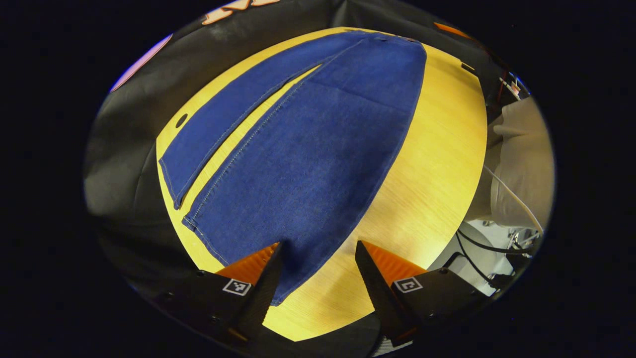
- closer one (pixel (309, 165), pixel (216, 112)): pixel (309, 165)
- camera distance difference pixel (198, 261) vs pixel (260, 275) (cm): 9.0
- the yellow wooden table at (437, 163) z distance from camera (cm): 15.4
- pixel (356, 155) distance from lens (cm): 17.4
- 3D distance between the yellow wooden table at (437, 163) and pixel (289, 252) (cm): 21.1
